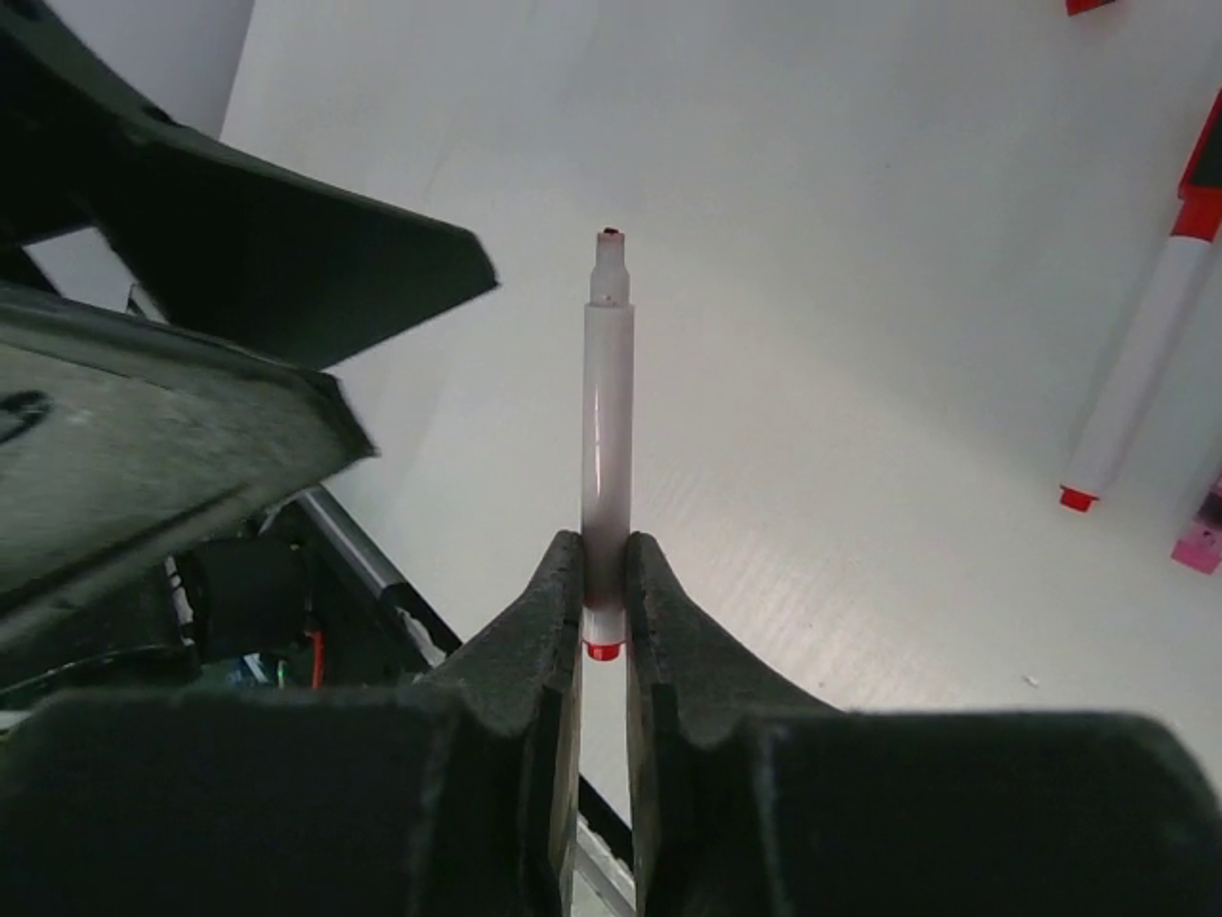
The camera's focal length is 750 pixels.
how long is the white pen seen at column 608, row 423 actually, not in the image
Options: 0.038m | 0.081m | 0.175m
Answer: 0.081m
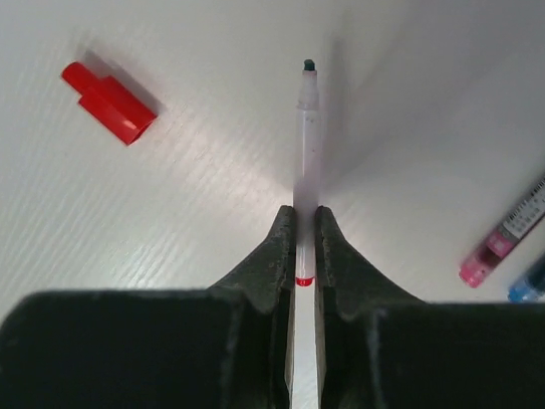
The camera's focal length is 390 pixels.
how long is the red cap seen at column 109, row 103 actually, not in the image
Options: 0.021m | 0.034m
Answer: 0.034m
